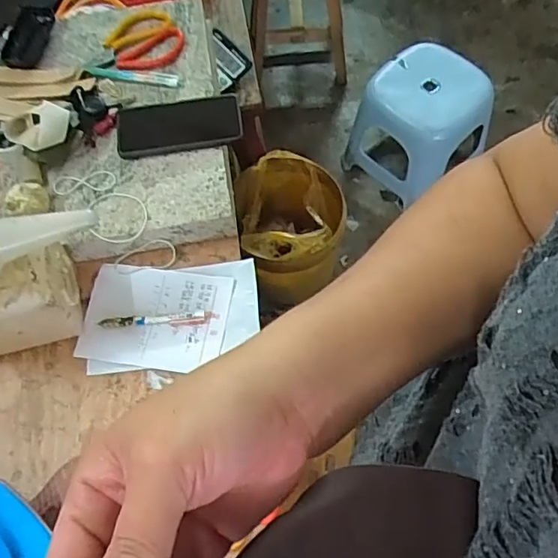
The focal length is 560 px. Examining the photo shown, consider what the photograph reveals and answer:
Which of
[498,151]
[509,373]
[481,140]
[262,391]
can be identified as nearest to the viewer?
[509,373]

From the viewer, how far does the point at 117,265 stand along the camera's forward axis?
2.374 feet

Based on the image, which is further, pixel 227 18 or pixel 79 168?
pixel 227 18

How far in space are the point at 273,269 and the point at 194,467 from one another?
3.423 ft

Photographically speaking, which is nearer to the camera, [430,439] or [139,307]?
[430,439]

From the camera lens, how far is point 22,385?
2.189ft

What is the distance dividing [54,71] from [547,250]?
78.3cm

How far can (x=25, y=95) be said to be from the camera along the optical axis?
0.77 metres

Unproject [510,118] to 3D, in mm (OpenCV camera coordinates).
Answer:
(696, -482, 1673)

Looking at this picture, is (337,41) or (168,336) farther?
(337,41)

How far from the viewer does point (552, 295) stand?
6.84 inches

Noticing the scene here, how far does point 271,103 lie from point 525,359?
5.545ft

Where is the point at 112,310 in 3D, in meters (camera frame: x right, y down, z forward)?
(-0.207, 0.040, 0.691)

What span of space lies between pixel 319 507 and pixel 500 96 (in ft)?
5.71

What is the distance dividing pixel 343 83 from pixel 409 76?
466 millimetres

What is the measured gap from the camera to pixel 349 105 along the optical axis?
1.73 metres

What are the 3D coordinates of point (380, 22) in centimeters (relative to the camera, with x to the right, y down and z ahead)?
(34.4, -86.6, 188.1)

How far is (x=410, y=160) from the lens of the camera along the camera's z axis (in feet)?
4.52

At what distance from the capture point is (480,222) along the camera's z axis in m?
0.31

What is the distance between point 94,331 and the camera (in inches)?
27.01

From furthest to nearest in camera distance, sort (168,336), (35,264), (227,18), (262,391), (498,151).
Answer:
(227,18), (168,336), (35,264), (498,151), (262,391)

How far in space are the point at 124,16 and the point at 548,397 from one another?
86.1 cm

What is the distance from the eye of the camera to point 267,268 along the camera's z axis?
1226 millimetres
